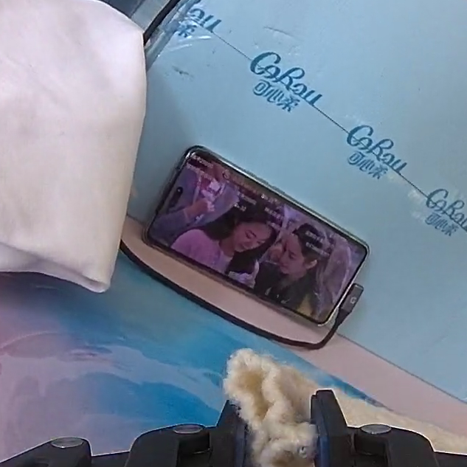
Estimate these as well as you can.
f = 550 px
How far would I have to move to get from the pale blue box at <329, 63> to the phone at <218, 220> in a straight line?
I get 14.1 centimeters.
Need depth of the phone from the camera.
That's 39.4 centimeters.
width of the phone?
I'd say 7.7 centimeters.
